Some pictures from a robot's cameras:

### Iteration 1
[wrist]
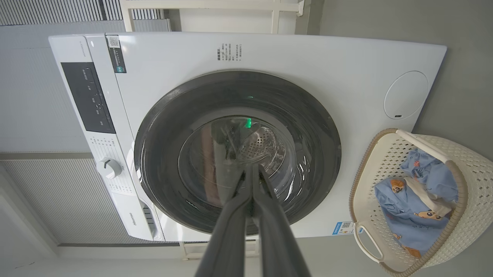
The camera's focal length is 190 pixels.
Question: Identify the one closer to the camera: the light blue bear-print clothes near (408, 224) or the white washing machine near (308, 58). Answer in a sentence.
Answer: The white washing machine sits closer.

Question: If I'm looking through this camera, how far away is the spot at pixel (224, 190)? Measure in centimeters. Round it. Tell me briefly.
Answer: Looks like 54 cm.

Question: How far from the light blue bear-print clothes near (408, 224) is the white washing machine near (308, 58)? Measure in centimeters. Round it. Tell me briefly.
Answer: Best guess: 42 cm.


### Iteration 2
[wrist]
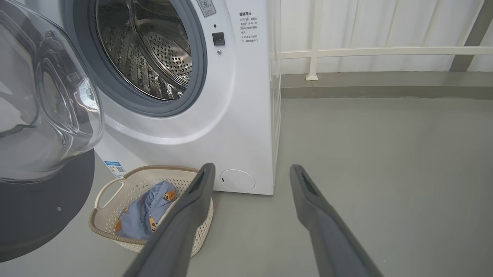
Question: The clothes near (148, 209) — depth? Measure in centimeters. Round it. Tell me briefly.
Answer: Somewhere near 53 cm.

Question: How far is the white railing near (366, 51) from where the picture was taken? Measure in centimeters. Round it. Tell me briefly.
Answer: Estimated at 102 cm.

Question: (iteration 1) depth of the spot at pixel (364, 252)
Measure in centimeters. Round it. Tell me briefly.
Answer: Depth: 43 cm.

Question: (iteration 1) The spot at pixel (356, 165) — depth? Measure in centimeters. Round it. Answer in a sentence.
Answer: The spot at pixel (356, 165) sits about 48 cm away.

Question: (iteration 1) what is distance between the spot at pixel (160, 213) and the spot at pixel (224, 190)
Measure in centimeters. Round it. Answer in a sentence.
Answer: It's about 19 cm.

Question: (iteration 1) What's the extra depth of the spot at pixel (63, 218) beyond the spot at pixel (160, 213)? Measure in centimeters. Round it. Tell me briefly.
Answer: Roughly 105 cm farther from the camera.

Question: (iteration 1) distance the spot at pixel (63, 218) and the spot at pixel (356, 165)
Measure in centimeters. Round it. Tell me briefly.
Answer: roughly 225 cm

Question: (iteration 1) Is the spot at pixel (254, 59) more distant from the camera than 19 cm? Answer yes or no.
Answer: yes

